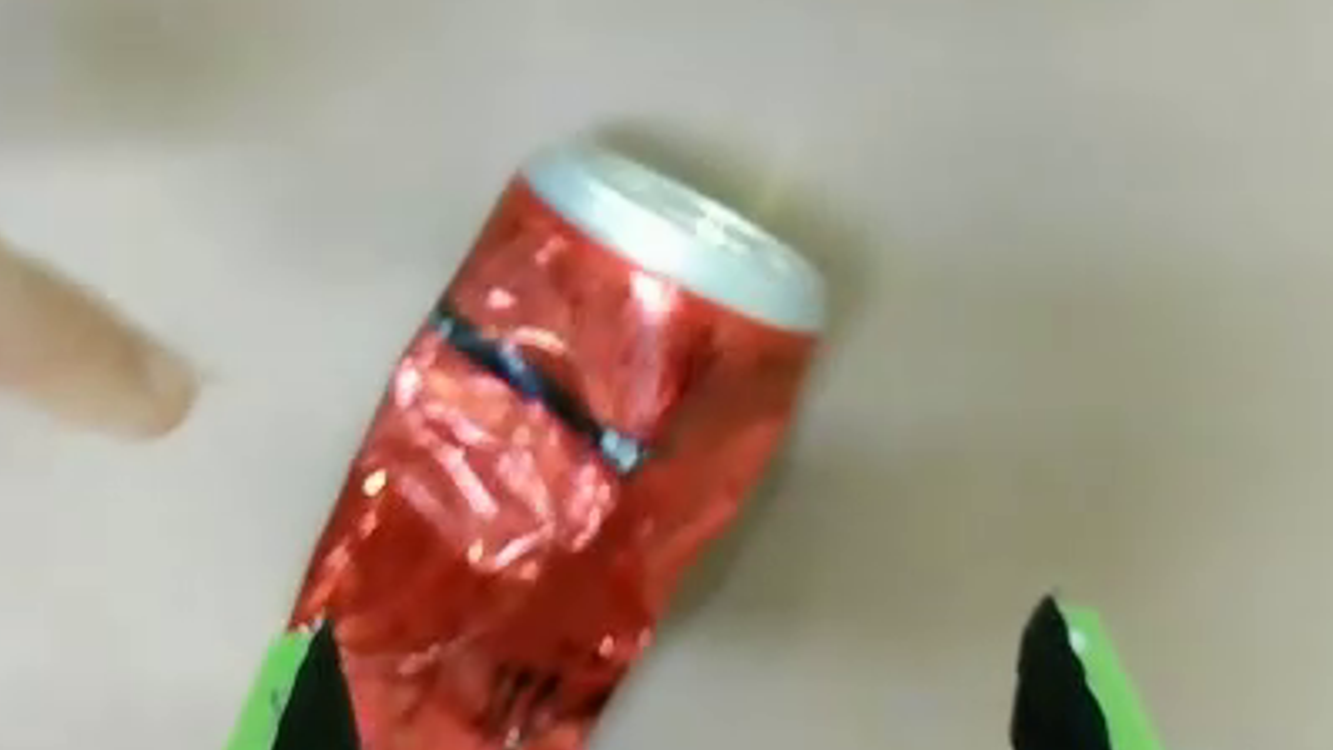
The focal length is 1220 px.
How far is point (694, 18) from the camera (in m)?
0.195
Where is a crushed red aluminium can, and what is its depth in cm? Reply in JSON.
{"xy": [594, 396], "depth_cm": 16.2}
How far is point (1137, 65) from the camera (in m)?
0.184
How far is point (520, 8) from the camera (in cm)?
20.0
